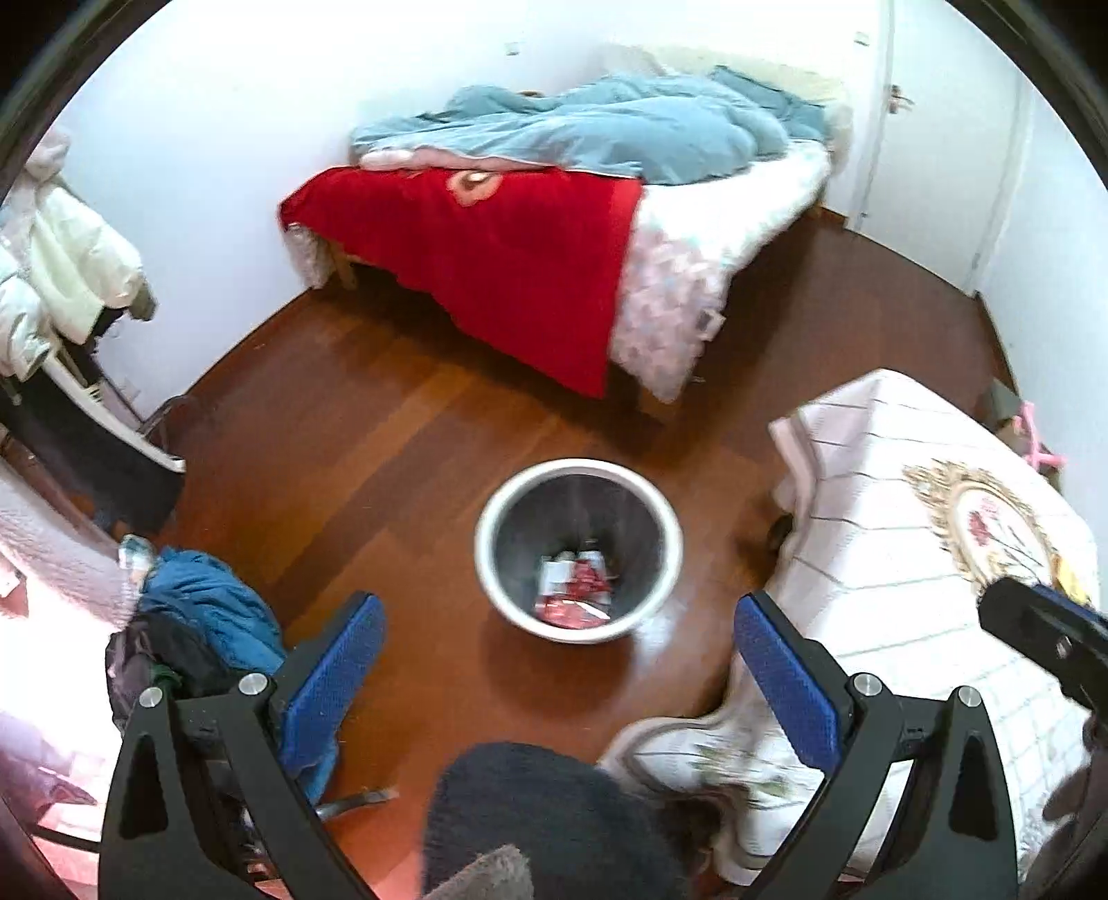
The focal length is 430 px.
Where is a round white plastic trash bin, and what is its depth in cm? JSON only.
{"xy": [559, 504], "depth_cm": 61.7}
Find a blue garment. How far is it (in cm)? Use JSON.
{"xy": [251, 629], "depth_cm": 55.3}
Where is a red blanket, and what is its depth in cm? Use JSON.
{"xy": [521, 254], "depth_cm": 75.2}
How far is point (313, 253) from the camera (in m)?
1.246
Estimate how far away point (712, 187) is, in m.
0.700
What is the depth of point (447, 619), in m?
0.712
